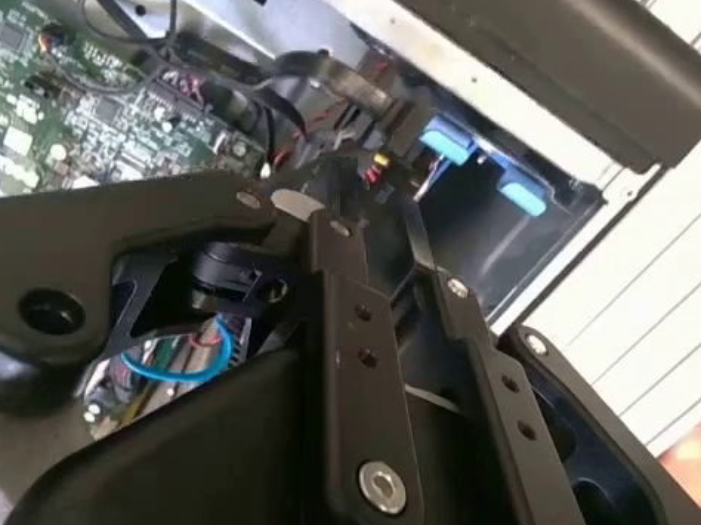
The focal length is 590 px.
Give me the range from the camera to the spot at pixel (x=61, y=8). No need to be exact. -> Roughly 0.30 metres from the viewpoint.
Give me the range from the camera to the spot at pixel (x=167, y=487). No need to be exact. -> Roughly 0.06 metres from the viewpoint.
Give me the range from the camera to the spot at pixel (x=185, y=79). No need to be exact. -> Roughly 0.30 metres from the viewpoint.
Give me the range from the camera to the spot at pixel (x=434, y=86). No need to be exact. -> Roughly 0.18 metres from the viewpoint.
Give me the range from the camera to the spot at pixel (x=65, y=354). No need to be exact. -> Roughly 0.07 metres from the viewpoint.
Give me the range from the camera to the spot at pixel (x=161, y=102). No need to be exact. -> Roughly 0.31 metres from the viewpoint.
